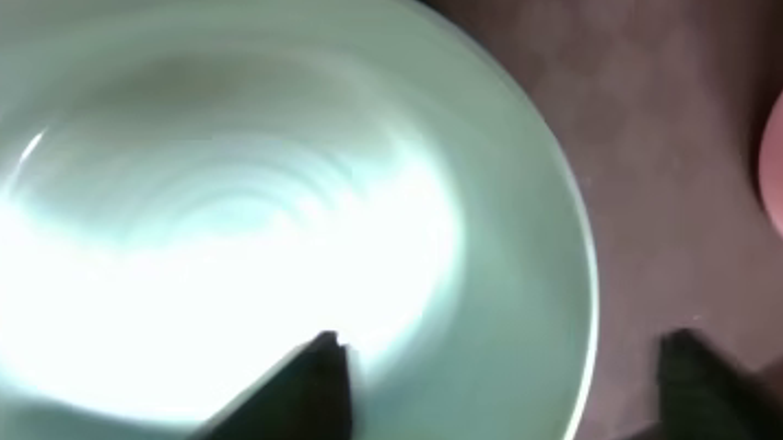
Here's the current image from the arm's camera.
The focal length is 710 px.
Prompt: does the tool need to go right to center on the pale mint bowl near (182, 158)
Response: nope

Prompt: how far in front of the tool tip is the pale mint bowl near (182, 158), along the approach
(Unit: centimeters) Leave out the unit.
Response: 3.8

